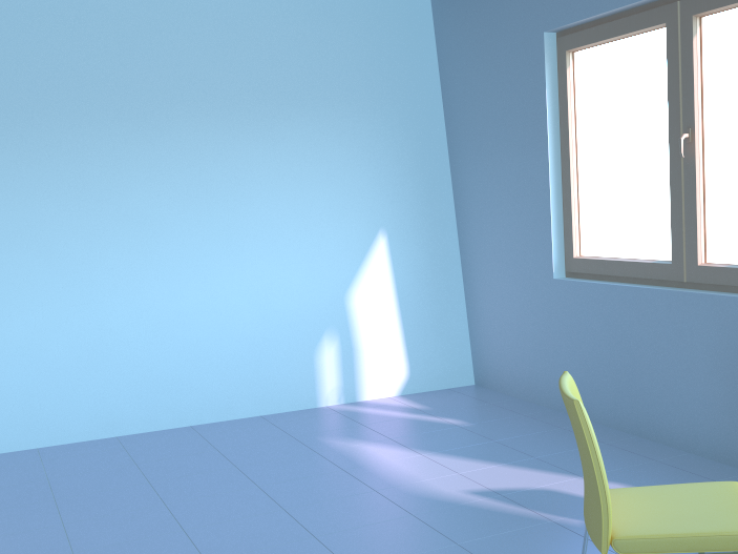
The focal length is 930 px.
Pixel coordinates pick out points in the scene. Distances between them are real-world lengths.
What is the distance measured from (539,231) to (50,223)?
2534mm

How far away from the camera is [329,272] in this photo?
17.8 ft

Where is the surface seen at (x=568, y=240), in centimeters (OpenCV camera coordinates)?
(104, -19, 479)

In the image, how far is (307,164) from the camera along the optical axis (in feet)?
17.9

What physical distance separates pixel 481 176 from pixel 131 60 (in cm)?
204

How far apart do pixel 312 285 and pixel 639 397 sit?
2014 mm

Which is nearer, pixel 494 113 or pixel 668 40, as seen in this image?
pixel 668 40

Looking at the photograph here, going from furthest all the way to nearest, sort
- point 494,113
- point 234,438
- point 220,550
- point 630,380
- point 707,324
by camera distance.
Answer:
point 494,113
point 234,438
point 630,380
point 707,324
point 220,550

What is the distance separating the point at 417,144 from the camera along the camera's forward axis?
5.72m

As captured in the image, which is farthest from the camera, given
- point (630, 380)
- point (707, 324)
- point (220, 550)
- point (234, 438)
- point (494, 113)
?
point (494, 113)

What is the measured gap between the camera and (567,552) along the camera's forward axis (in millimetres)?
2994

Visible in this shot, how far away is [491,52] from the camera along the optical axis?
5228mm

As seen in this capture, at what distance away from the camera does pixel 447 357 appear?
5.69 meters

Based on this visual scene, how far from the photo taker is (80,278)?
4928mm

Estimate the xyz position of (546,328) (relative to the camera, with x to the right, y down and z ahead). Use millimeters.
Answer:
(954, 276, 4952)

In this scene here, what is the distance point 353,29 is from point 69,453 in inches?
113

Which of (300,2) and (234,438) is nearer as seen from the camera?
(234,438)

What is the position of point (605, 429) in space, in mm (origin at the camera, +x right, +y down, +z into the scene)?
(1157, 745, 4481)

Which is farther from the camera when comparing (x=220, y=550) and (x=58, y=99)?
(x=58, y=99)

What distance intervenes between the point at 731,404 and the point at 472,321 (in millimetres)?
2158

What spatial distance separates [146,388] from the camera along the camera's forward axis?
5.07m

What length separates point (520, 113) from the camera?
501 cm

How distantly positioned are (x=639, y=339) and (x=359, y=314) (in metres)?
1.81
